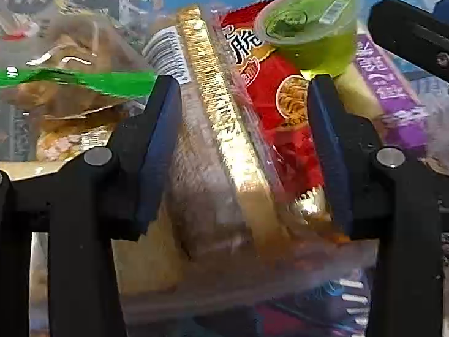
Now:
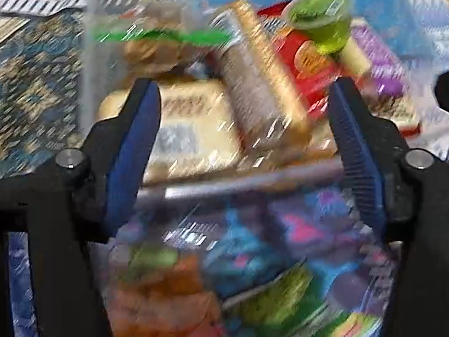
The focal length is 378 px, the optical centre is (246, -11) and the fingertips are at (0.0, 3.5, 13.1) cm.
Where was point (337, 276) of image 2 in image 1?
out of view
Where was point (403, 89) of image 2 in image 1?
[426, 142]
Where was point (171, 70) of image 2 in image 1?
[85, 118]
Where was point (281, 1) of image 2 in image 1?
out of view
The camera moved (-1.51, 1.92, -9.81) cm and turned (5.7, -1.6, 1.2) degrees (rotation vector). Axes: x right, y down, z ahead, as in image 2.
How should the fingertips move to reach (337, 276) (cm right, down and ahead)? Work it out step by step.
Same point in image 1: out of view, so can't triangulate
Depth ≈ 19.1 cm
Right of the camera ≈ 6.1 cm
Down from the camera ≈ 19.0 cm
From the fingertips = (right, down, depth) - fingertips = (6.1, 19.0, 19.1) - (0.0, 3.5, 13.1) = (6.1, 15.5, 6.0) cm
Is that point where the fingertips would close? no
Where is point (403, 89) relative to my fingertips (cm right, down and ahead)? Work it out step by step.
Same point in image 1: (426, 142)
Lens distortion: too large to triangulate
Depth ≈ 25.2 cm
Right of the camera ≈ 11.5 cm
Down from the camera ≈ 7.3 cm
From the fingertips = (right, down, depth) - fingertips = (11.5, 7.3, 25.2) - (0.0, 3.5, 13.1) = (11.5, 3.8, 12.1) cm
Is that point where the fingertips would close? no
